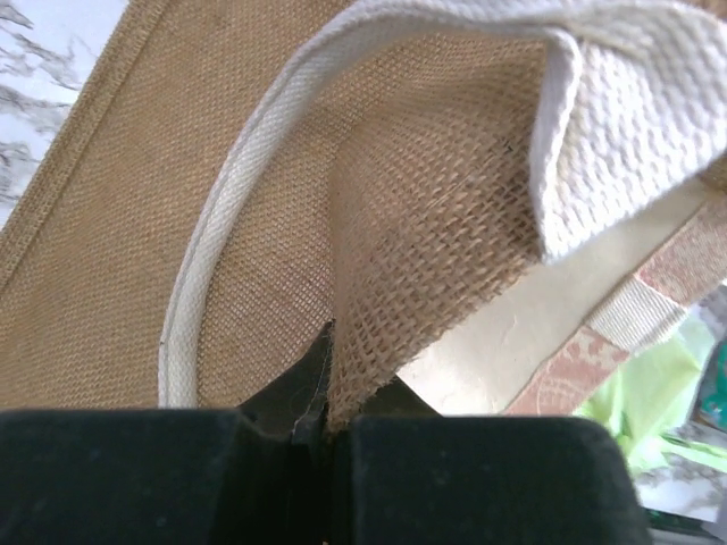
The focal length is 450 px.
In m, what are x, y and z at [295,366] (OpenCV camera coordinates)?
(-0.016, 0.020, 0.102)

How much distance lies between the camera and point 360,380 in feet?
0.27

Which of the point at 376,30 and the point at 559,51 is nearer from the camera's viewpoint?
the point at 559,51

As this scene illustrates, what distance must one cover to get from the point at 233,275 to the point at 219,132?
50mm

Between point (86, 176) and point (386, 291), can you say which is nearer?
point (386, 291)

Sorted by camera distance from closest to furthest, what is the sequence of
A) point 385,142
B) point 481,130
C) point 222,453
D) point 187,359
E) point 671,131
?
1. point 222,453
2. point 671,131
3. point 481,130
4. point 385,142
5. point 187,359

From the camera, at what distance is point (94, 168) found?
17.2 centimetres

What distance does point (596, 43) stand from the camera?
0.07 meters

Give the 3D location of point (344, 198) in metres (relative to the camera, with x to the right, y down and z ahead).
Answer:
(-0.006, -0.022, 0.122)

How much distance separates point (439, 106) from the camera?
0.11 metres

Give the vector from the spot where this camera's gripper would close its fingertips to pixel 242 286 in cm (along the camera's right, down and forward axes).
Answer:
(-3.6, -1.6, 0.2)

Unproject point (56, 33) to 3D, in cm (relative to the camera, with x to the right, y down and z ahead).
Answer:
(-21.0, -16.5, 29.8)

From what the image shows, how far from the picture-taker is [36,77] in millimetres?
297

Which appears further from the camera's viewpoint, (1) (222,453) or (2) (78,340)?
(2) (78,340)

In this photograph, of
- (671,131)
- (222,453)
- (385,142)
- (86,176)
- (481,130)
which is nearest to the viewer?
(222,453)

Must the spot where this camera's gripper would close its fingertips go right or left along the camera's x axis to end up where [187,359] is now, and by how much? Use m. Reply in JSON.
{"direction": "left", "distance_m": 0.055}

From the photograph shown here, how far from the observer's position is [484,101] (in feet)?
0.31

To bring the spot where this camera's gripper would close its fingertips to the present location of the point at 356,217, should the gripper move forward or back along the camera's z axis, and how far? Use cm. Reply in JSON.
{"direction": "back", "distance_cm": 4.0}

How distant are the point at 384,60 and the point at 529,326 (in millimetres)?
168

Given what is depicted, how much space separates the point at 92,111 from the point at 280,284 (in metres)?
0.11

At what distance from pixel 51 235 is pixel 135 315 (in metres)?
0.05

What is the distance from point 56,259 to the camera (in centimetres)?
17.4

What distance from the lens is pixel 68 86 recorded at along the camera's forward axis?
0.30 m

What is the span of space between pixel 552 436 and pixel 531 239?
4.8 cm

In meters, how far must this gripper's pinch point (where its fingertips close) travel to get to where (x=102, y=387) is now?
0.09

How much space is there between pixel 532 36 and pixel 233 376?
0.420ft

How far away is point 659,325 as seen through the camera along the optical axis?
0.22 m
